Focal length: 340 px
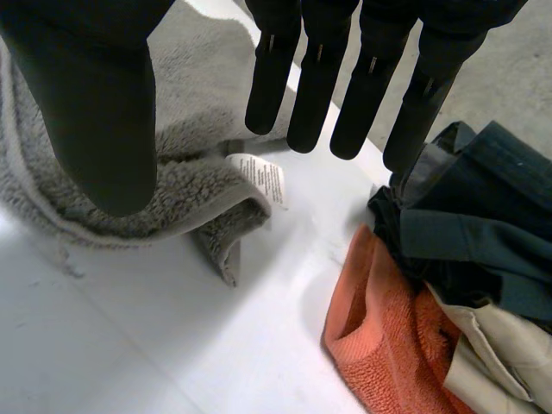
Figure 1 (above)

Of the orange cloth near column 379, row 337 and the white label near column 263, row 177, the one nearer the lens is the orange cloth.
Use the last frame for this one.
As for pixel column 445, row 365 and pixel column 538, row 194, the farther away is pixel column 445, row 365.
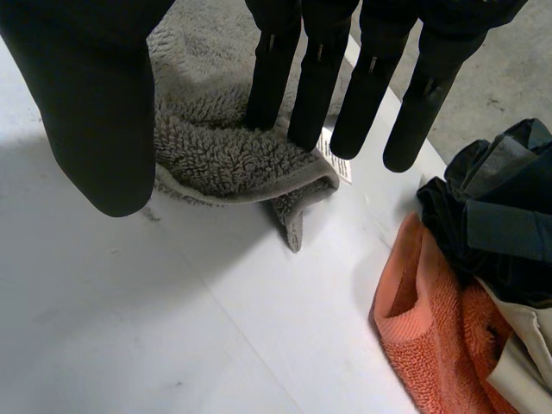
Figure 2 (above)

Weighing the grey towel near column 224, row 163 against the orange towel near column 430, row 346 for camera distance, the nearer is the grey towel.
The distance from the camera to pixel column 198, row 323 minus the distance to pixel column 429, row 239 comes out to -160 mm.
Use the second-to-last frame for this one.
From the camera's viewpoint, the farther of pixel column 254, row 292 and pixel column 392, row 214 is pixel column 392, row 214.
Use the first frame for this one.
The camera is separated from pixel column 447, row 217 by 191 mm.
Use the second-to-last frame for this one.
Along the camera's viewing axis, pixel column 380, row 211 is 345 mm out.
